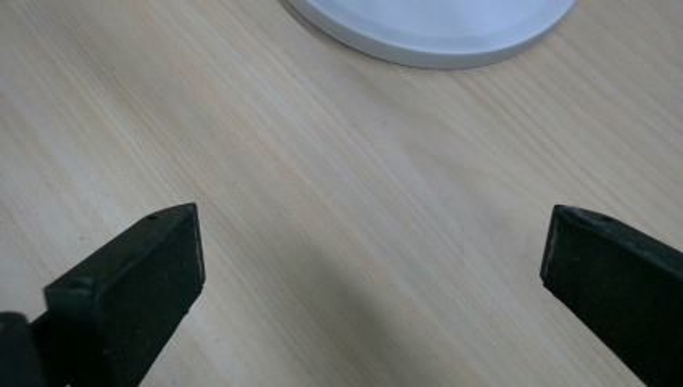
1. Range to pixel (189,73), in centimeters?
About 18.2 cm.
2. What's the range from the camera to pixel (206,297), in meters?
About 0.152 m.
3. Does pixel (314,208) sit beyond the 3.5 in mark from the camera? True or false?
True.
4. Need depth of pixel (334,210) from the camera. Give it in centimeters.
About 16.8 cm.
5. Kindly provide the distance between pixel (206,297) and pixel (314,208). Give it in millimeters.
About 62 mm.
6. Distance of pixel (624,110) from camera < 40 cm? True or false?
True.
